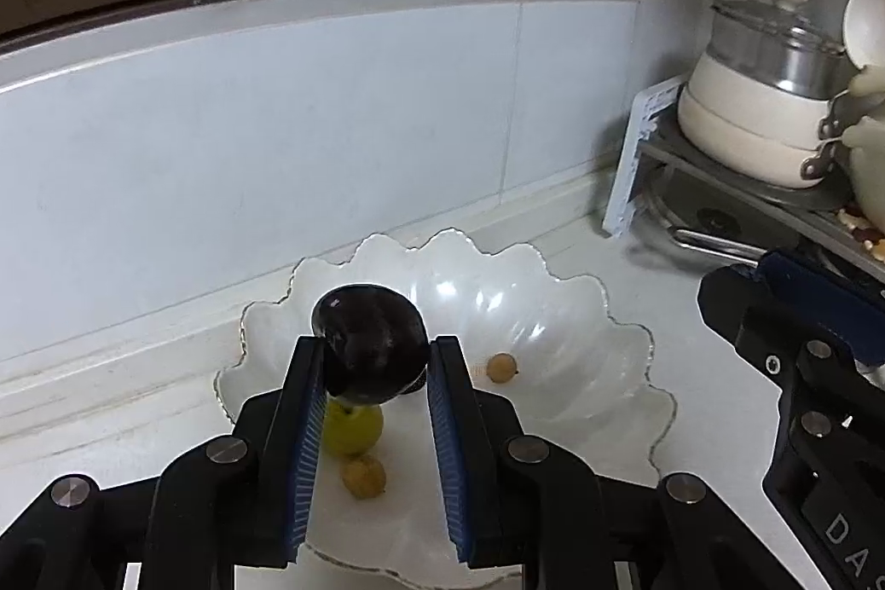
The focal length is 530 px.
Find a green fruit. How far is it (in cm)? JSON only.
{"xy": [350, 429], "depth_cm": 30.0}
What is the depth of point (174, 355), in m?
0.37
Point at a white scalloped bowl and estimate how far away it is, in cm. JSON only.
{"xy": [583, 390], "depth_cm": 34.1}
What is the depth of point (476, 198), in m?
0.48
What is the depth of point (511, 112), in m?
0.45
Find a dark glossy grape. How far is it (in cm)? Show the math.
Location: (374, 337)
Edge pixels: (358, 284), (385, 400)
Size in pixels = sqrt((385 - 358)^2 + (400 - 284)^2) = 119 px
Physical size ≈ 2.8 cm
Distance from the camera = focal length * physical size / size in pixels = 530 * 2.8 / 119 = 12.5 cm
